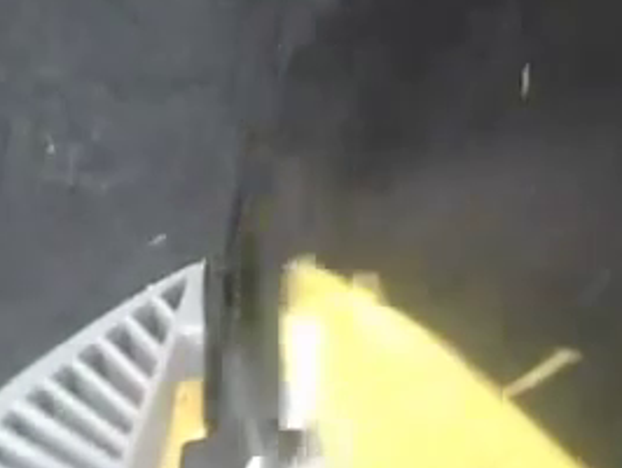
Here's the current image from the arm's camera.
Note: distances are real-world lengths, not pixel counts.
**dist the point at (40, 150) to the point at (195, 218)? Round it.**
2cm

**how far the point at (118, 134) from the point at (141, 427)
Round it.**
5cm

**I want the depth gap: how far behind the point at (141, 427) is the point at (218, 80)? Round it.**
3cm

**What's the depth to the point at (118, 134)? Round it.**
14cm

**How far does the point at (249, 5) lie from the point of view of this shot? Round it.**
13cm

